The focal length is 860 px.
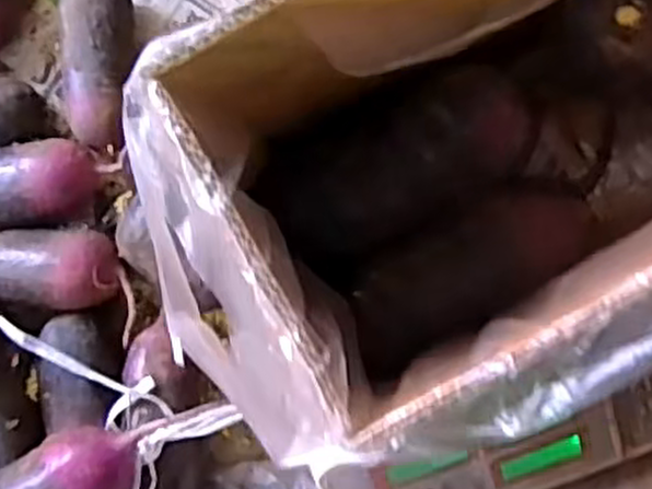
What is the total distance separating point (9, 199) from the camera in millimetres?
587

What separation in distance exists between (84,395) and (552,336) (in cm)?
38.4

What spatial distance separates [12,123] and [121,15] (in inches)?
4.39

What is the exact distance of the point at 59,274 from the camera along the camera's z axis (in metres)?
0.573

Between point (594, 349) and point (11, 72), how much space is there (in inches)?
21.33

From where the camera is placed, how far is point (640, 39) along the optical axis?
0.392m

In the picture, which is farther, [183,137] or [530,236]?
[530,236]

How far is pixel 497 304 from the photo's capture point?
0.391m

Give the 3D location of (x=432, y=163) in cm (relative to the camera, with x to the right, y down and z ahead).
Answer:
(5.0, -3.8, 41.4)

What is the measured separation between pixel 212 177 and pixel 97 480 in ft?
1.010

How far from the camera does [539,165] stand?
0.522 meters

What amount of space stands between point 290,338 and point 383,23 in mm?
140

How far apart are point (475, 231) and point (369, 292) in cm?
5.7

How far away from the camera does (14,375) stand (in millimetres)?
584

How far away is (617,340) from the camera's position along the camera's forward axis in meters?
0.273

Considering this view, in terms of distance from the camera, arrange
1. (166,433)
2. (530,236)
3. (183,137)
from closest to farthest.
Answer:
(183,137) → (530,236) → (166,433)

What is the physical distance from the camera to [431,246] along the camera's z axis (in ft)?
1.335

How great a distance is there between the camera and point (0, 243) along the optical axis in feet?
1.943

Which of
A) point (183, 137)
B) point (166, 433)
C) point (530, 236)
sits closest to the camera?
point (183, 137)

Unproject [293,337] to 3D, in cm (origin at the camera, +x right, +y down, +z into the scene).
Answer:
(-1.1, 3.0, 27.7)

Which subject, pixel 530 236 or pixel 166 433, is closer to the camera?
pixel 530 236

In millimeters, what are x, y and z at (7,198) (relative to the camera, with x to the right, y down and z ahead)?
(-224, -32, 587)
